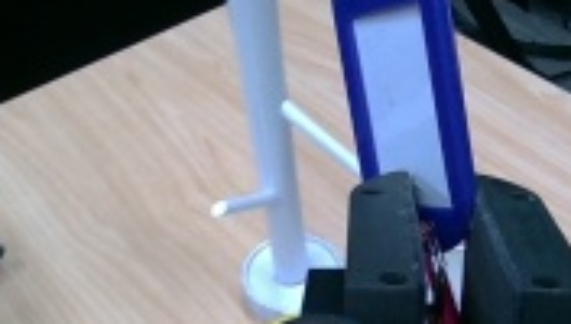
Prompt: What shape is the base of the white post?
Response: Round, like a disc

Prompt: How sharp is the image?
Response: The image is slightly blurry and low in resolution.

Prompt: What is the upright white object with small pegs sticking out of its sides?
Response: A stand with pegs

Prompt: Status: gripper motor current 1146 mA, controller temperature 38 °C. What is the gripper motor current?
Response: 1146 mA

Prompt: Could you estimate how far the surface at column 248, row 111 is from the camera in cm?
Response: around 32.9 centimetres

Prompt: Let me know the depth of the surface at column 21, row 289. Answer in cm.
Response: around 44.7 centimetres

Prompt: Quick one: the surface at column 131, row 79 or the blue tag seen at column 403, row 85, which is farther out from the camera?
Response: the surface at column 131, row 79

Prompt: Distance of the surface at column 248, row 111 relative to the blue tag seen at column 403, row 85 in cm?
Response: around 21.7 centimetres

